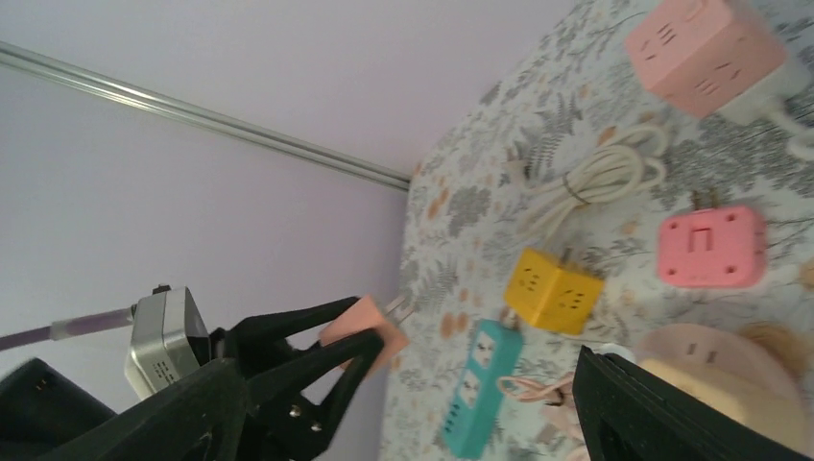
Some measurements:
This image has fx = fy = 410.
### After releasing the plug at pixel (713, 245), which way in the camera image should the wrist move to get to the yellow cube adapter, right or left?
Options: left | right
left

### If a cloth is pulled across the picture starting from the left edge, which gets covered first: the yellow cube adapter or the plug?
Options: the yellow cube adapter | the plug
the yellow cube adapter

